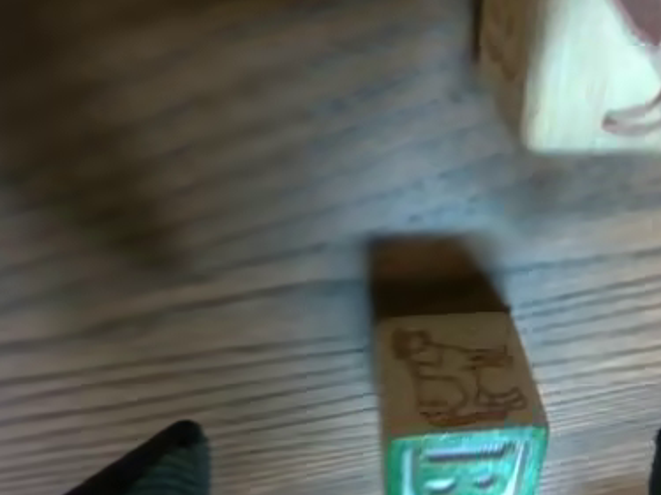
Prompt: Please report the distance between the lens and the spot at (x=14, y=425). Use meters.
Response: 0.142

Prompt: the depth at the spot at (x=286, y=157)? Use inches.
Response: 4.0

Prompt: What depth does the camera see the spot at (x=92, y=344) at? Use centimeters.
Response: 12.7

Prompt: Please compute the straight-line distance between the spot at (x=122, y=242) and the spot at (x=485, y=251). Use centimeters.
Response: 6.8

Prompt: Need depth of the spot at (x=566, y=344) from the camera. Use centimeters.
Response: 12.5

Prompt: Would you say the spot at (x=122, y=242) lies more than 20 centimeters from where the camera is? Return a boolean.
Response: False

